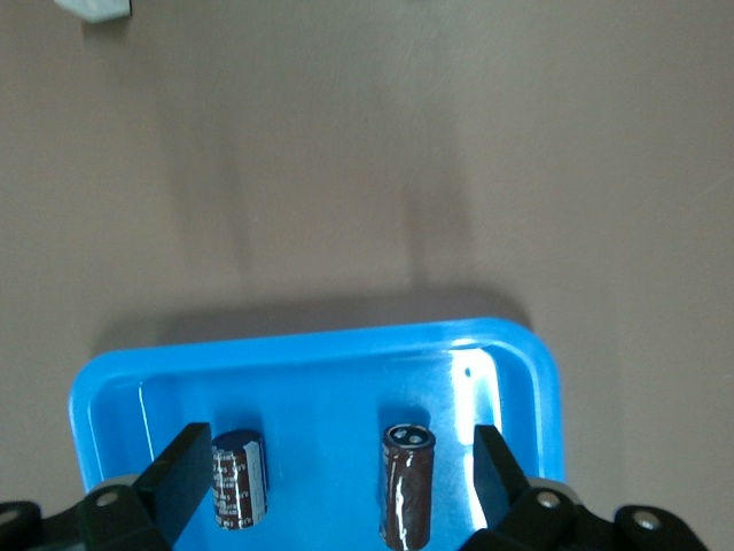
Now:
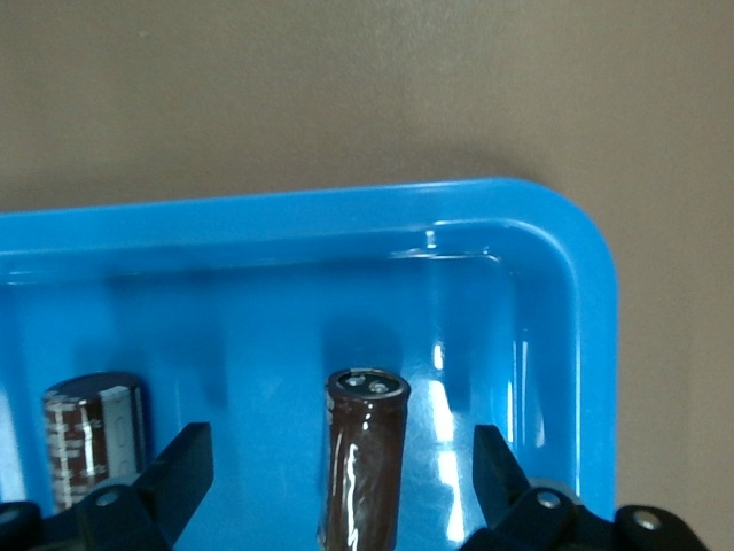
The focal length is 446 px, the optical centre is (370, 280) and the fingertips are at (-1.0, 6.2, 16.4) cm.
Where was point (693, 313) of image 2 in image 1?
[620, 382]
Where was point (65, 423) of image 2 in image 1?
[225, 467]
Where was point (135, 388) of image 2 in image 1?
[260, 441]
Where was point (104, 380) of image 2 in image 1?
[241, 437]
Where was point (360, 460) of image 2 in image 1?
[405, 486]
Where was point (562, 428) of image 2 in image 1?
[531, 464]
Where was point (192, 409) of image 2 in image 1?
[293, 451]
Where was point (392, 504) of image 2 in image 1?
[427, 511]
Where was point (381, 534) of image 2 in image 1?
[421, 530]
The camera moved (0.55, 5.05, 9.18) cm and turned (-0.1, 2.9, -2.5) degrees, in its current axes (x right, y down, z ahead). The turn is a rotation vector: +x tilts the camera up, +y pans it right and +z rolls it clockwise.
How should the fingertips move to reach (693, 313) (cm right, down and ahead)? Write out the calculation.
In image 1: (620, 382)
Lens distortion: small
Without the rotation = (620, 382) rotated by (0.1, -2.9, 2.5) degrees = (587, 389)
Shift in x = 587 - 693 = -106 px
Pixels from centre = 587 - 370 = 217 px
Depth = (focal length · move right - pixels from centre · move ahead) / shift = (446 · 0.55 - 217 · 9.18) / (-106) = (245.3 - 1992.06) / (-106) = -1746.76 / (-106) = 16.5 cm
Right of the camera ≈ 12.1 cm
Down from the camera ≈ 1.3 cm
Offset = (right, down, depth) - fingertips = (12.1, 1.3, 16.5) - (-1.0, 6.2, 16.4) = (13.1, -4.9, 0.1) cm
Would closing now pinch that exact spot? no
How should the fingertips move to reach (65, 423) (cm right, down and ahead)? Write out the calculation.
In image 1: (225, 467)
Lens distortion: small
Without the rotation = (225, 467) rotated by (0.1, -2.9, 2.5) degrees = (192, 462)
Shift in x = 192 - 65 = 127 px
Pixels from centre = 192 - 370 = -178 px
Depth = (focal length · move right - pixels from centre · move ahead) / shift = (446 · 0.55 - (-178) · 9.18) / 127 = (245.3 - (-1634.04)) / 127 = 1879.34 / 127 = 14.8 cm
Right of the camera = (x - centre x) · depth / focal length = (65 - 370) · 14.8 / 446 = -10.1 cm
Down from the camera = (y - centre y) · depth / focal length = (423 - 280) · 14.8 / 446 = 4.7 cm
Offset = (right, down, depth) - fingertips = (-10.1, 4.7, 14.8) - (-1.0, 6.2, 16.4) = (-9.1, -1.5, -1.6) cm
Would closing now pinch that exact spot? no
